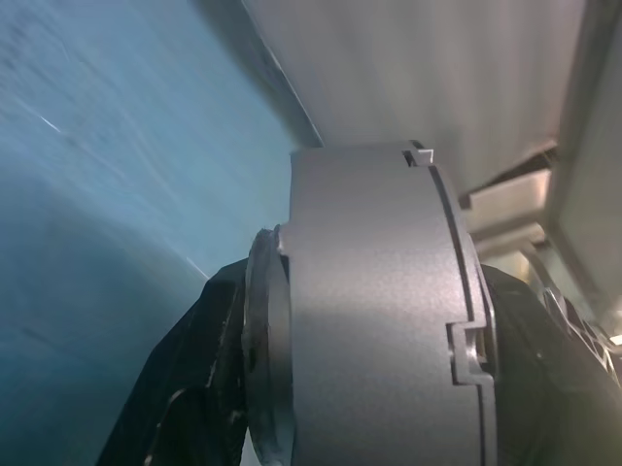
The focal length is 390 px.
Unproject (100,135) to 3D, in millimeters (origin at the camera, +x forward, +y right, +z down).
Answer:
(159, -89, -42)

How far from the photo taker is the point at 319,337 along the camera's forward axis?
62 mm

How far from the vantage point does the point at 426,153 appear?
83 mm

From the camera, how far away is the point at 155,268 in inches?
6.20

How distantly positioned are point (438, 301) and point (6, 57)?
0.524 feet

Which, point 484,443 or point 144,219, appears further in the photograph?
point 144,219

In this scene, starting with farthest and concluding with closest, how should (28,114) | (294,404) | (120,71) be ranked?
(120,71) → (28,114) → (294,404)

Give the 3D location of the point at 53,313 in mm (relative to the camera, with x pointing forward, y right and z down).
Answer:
(108, -73, 22)

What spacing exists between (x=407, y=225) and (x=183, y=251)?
0.137m

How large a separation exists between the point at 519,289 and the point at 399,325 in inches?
1.10

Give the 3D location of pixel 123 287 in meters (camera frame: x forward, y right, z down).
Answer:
(0.136, -0.067, 0.019)

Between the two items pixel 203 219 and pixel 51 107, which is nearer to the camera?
pixel 51 107

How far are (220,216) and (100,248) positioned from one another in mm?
103

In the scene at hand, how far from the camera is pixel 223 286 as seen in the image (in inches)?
3.09

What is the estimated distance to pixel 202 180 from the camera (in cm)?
23.1

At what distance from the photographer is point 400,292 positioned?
0.065m

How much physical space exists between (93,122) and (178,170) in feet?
0.178

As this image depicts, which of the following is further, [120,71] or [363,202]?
[120,71]

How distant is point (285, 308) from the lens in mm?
70

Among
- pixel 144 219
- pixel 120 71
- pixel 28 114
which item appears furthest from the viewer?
pixel 120 71

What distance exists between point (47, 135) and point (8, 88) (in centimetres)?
1.7

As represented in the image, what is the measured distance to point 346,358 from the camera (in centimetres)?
6.1

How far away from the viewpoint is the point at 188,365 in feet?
0.205
